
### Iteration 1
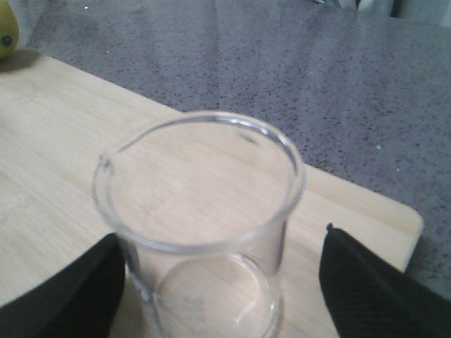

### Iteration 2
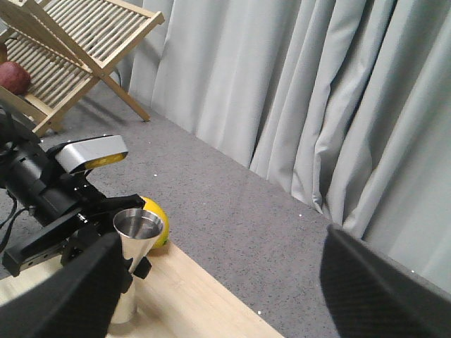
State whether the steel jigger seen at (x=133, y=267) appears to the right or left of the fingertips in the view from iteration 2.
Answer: Left
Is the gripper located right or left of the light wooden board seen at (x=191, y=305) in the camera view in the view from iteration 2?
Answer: Right
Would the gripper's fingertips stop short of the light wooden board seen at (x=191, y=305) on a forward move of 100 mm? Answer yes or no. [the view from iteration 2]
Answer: Yes
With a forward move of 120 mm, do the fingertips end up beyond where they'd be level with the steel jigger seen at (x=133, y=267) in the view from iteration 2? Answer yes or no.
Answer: No
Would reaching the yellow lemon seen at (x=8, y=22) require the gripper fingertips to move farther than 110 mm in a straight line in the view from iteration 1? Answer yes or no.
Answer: Yes
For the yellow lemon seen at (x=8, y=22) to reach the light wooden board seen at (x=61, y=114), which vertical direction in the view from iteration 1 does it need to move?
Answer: Down
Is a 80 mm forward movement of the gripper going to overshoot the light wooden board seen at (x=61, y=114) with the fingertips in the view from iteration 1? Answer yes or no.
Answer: No
